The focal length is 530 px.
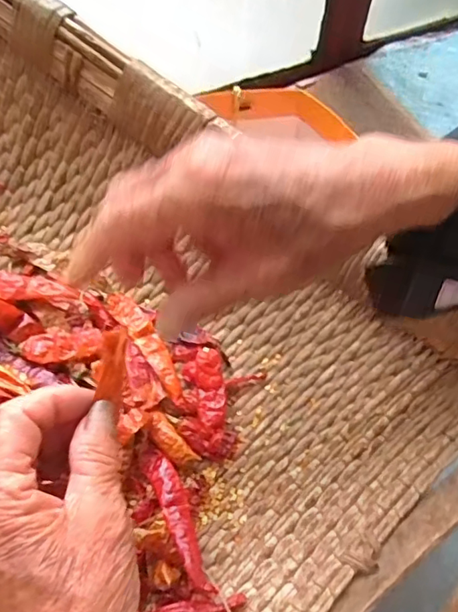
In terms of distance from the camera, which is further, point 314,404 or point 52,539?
point 314,404

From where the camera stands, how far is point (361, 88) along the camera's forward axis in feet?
3.47

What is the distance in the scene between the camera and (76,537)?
0.633 feet

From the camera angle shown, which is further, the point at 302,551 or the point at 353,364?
the point at 353,364

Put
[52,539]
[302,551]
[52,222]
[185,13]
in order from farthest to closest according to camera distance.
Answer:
[185,13], [52,222], [302,551], [52,539]

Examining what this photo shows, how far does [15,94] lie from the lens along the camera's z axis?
1.347ft

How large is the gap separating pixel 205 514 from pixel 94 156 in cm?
25.9

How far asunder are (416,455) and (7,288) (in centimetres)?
27.8

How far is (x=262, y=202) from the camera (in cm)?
20.9

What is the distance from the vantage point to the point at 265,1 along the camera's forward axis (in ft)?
3.22

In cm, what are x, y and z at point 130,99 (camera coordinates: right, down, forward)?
(-6.3, -13.1, 36.0)

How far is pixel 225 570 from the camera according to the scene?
28.7 centimetres

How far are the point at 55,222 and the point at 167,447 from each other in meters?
0.20

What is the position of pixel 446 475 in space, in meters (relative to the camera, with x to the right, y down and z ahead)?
(0.127, 0.100, 0.300)

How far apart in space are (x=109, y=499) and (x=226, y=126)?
242 mm

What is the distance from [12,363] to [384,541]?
0.25 m

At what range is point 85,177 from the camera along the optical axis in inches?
15.76

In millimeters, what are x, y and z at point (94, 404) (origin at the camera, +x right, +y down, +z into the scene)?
(-61, 45, 238)

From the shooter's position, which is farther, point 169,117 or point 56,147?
point 56,147

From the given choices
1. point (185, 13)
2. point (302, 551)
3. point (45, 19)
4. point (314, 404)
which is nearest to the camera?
point (302, 551)

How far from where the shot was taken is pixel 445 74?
1083 millimetres

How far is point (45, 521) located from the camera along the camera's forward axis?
0.19 metres

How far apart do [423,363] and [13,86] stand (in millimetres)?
350
